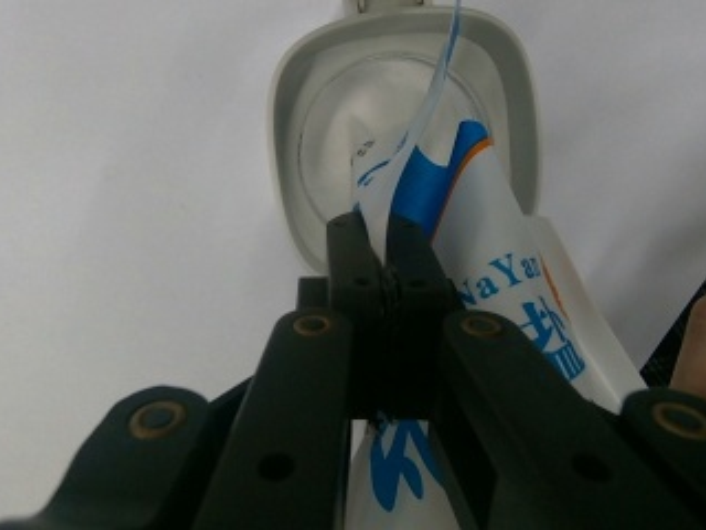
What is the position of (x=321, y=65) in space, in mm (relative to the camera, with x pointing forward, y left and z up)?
(139, 9, 58)

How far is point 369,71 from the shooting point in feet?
0.46

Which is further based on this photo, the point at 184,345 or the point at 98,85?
the point at 184,345

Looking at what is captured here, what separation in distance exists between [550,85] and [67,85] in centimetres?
22.8

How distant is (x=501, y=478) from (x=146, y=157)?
0.22m

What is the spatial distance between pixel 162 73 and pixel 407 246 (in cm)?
17.3

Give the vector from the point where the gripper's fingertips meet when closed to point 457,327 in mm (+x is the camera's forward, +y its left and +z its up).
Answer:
(-34, -11, -8)

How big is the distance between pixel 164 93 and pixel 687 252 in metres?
0.28

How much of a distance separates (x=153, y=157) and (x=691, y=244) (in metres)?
0.28

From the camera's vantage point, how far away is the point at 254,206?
9.21 inches

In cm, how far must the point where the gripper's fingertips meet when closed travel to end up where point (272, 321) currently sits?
14.5

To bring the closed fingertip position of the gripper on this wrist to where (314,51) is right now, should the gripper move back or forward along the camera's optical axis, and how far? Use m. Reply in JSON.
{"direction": "forward", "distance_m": 0.020}

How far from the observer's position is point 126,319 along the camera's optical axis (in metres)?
0.24

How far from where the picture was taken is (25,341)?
0.784ft

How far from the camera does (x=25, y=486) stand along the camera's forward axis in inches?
10.08

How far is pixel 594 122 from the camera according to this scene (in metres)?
0.24

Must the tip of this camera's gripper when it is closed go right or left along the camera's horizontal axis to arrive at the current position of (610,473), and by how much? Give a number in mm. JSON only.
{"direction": "right", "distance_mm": 21}

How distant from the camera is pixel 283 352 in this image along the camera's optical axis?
0.07 m

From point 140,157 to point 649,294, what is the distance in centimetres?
26.9

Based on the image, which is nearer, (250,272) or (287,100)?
(287,100)

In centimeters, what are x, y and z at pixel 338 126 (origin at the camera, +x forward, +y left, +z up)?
(14.9, 0.5, 4.3)

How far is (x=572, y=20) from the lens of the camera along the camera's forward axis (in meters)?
0.23

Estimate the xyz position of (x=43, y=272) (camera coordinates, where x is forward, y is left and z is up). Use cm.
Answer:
(23.3, 15.5, -0.4)

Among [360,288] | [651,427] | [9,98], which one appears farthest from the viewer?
[9,98]

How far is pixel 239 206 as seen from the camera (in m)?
0.23

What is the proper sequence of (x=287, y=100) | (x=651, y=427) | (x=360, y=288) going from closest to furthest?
1. (x=651, y=427)
2. (x=360, y=288)
3. (x=287, y=100)

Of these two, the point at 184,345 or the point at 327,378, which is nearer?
the point at 327,378
